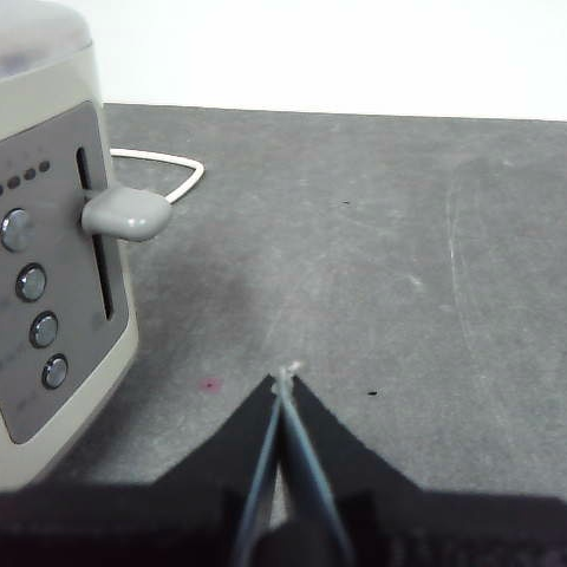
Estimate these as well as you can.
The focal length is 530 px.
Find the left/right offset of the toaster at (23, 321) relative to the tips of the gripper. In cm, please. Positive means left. 9.2
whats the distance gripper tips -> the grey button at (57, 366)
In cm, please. 11.7
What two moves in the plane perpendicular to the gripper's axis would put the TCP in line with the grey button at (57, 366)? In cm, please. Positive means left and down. 9.0, 3.3
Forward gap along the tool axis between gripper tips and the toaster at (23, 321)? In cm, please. 5.2
